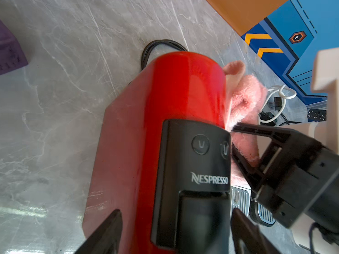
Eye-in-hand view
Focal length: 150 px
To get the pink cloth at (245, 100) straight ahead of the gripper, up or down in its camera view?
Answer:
up
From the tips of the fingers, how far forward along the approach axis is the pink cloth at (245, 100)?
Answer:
95mm
